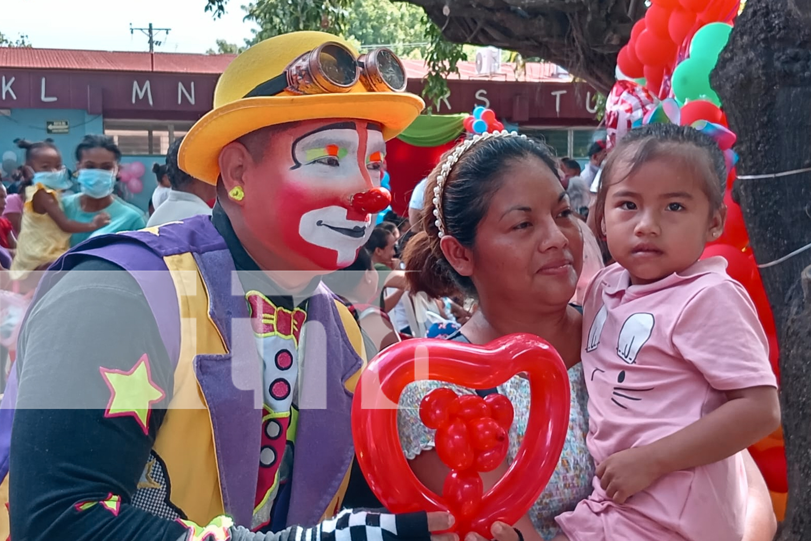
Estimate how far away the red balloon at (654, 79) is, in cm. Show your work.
Endpoints: (657, 66), (657, 96)
Physical size ~ 17.1 cm
Size in the image = 96 - 66 = 30 px
Focal length ~ 780 px
Distance = focal length * physical size / size in the image = 780 * 17.1 / 30 = 444.6 cm
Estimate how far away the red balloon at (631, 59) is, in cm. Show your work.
Endpoints: (624, 45), (643, 77)
Physical size ~ 21.8 cm
Size in the image = sqrt((643 - 624)**2 + (77 - 45)**2) = 37 px
Distance = focal length * physical size / size in the image = 780 * 21.8 / 37 = 459.6 cm
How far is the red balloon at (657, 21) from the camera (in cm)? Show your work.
Endpoints: (657, 4), (657, 36)
Physical size ~ 16.7 cm
Size in the image = 36 - 4 = 32 px
Distance = focal length * physical size / size in the image = 780 * 16.7 / 32 = 407.1 cm
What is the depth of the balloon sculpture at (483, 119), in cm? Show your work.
Endpoints: (463, 125), (503, 125)
Physical size ~ 27.2 cm
Size in the image = 503 - 463 = 40 px
Distance = focal length * physical size / size in the image = 780 * 27.2 / 40 = 530.4 cm
